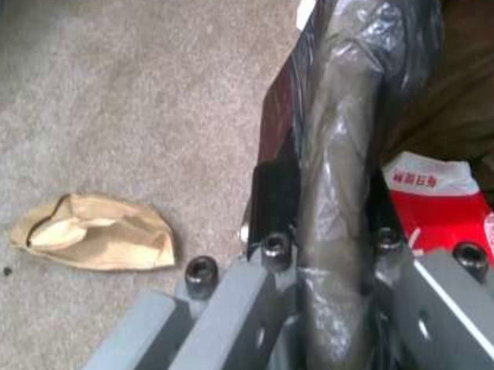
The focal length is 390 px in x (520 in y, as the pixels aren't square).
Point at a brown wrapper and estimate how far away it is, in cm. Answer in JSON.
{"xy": [91, 234], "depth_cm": 48.6}
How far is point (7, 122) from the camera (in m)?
0.65
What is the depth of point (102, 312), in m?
0.49
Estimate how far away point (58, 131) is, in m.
0.63
